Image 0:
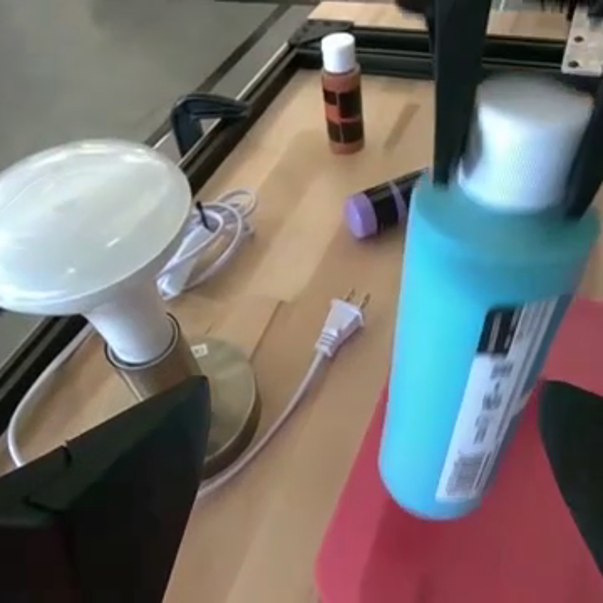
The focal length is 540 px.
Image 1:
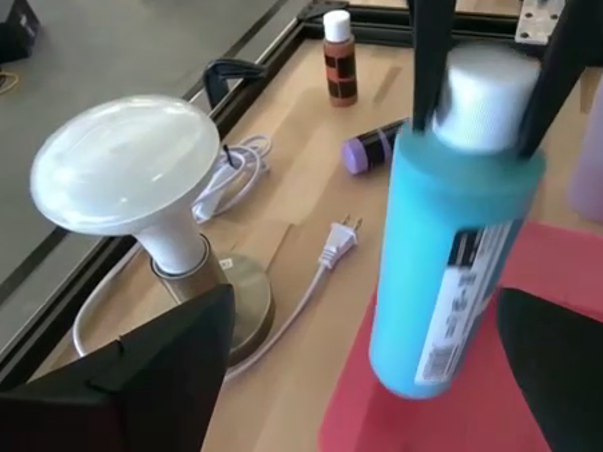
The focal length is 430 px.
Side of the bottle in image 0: right.
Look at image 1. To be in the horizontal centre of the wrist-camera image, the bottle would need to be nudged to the left.
